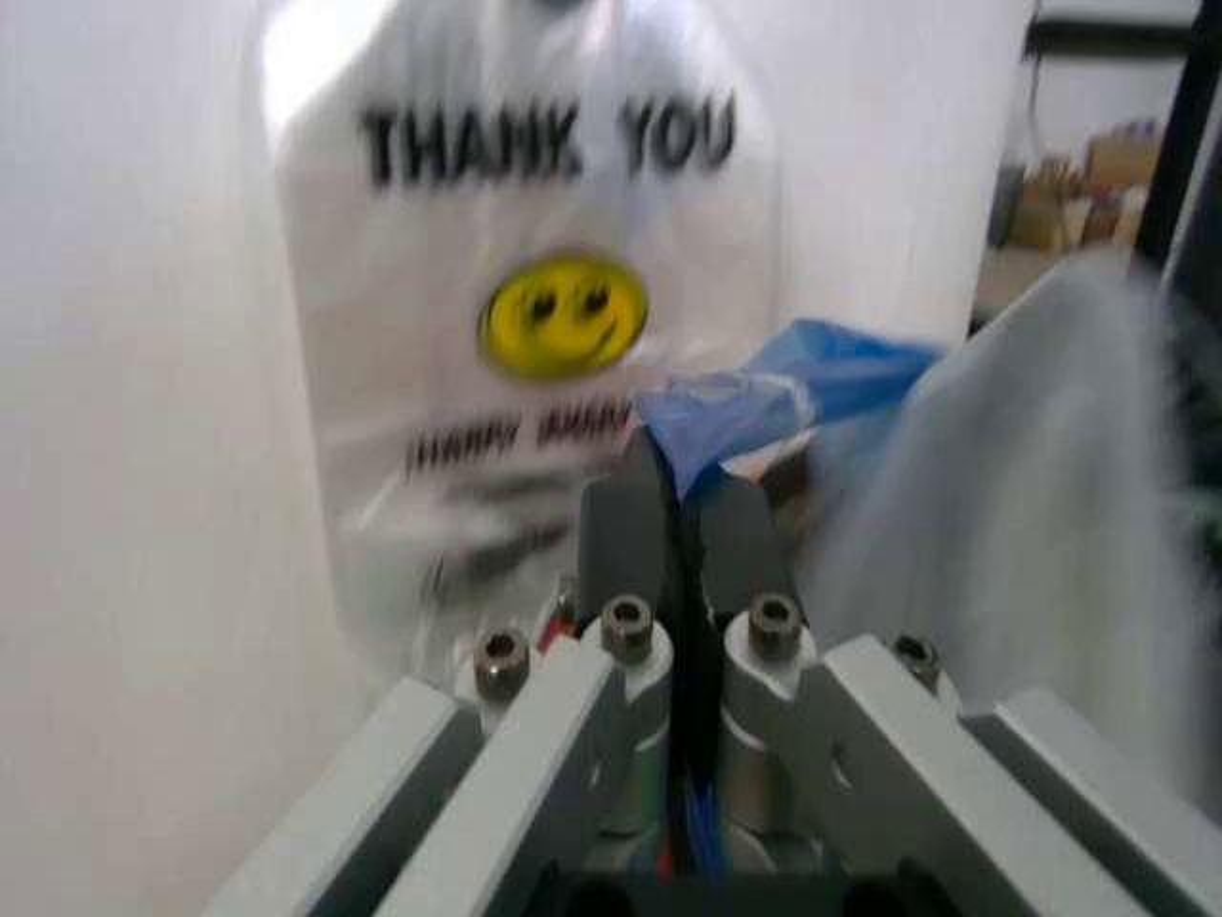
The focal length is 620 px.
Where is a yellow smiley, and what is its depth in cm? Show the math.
Pixel: (569, 314)
Opposite edges: (482, 316), (646, 316)
Apparent span = 646 − 482 = 164 px
Real span ≈ 11.2 cm
Distance from the camera = focal length × real span / apparent span = 620 × 11.2 / 164 = 42.3 cm
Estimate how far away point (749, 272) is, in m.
0.45
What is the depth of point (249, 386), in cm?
36.9
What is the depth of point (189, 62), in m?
0.32
